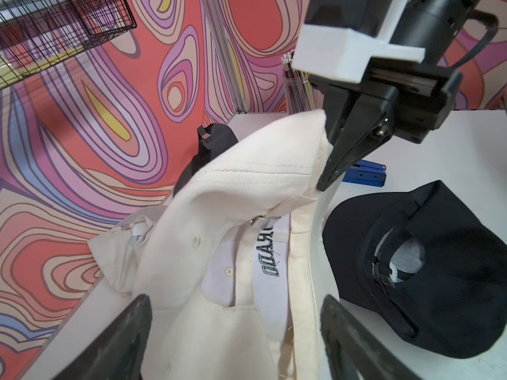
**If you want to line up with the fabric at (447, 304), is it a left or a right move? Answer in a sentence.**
In the photo, the fabric at (447, 304) is found to the right of the gripper.

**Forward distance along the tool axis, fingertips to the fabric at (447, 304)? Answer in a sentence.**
Measured along the approach axis, the fingertips are short of the fabric at (447, 304) by 10.7 centimetres.

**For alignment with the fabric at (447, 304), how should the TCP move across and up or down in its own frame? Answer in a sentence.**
In the end effector's frame, pointing the fingers straight at the fabric at (447, 304) calls for a shift of 26.2 centimetres right and 14.8 centimetres down.

